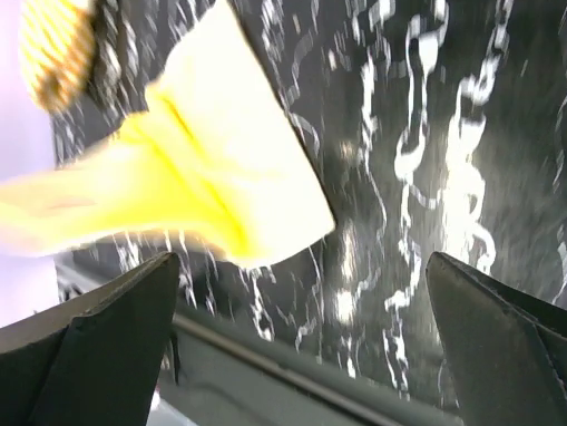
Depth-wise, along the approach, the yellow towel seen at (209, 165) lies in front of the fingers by 239mm.
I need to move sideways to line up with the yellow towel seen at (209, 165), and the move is 98mm to the left.
